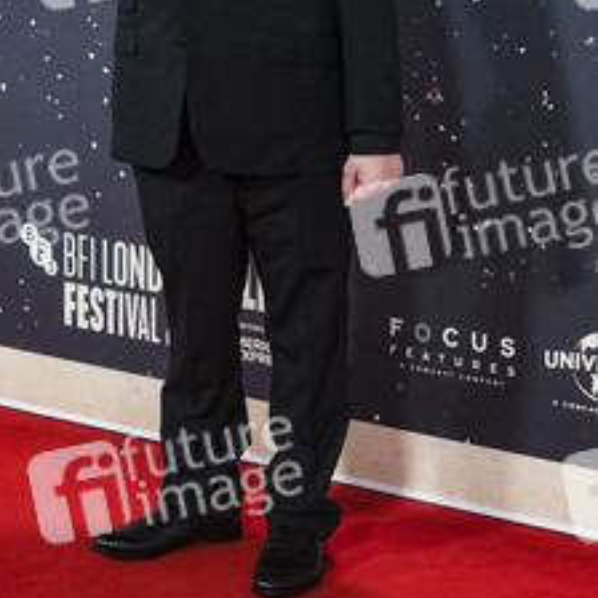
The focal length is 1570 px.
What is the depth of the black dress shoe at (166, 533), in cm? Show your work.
Edges: (92, 549), (240, 515)
Physical size across the view: about 30.5 cm
Apparent size = sqrt((240 - 92)^2 + (549 - 515)^2) = 152 px
Depth = focal length * physical size / apparent size = 1570 * 30.5 / 152 = 315.0 cm
